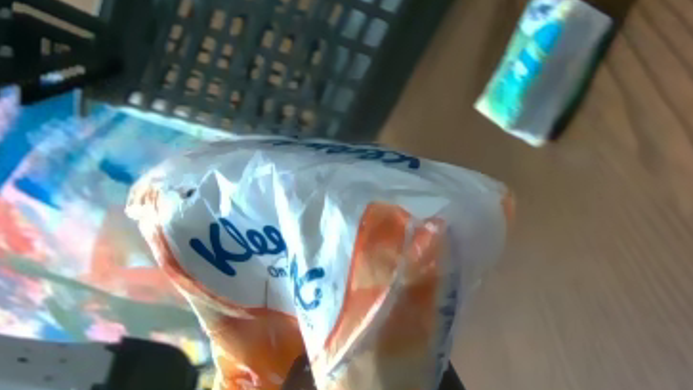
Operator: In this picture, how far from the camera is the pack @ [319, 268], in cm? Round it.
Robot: 7 cm
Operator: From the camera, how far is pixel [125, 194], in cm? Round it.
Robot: 110 cm
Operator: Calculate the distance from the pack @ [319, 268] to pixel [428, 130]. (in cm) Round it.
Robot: 44 cm
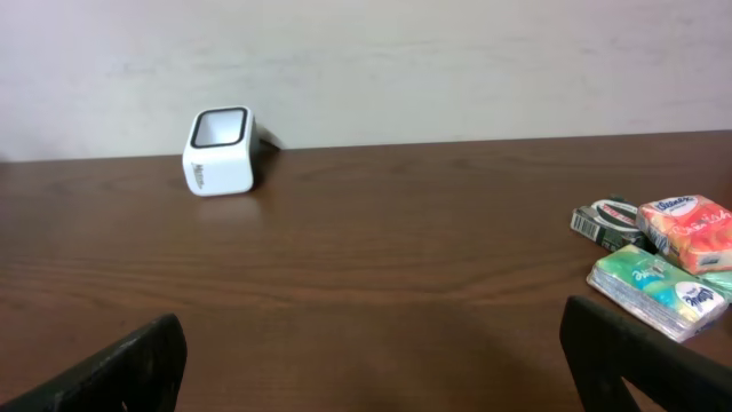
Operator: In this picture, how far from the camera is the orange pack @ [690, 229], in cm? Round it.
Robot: 30 cm
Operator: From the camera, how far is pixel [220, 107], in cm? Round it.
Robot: 59 cm
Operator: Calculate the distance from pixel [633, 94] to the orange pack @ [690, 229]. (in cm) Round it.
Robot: 34 cm
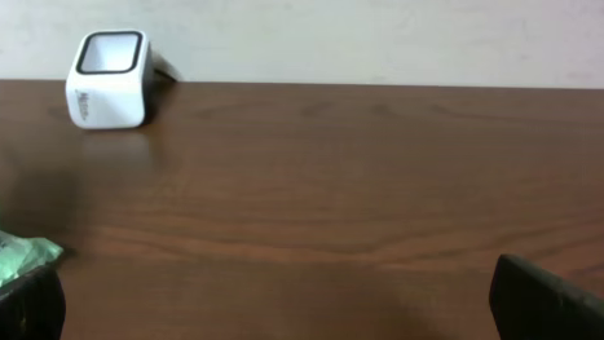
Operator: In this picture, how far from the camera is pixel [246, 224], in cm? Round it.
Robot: 36 cm
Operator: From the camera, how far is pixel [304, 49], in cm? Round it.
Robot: 57 cm
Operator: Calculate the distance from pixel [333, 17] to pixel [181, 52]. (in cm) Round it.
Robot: 22 cm
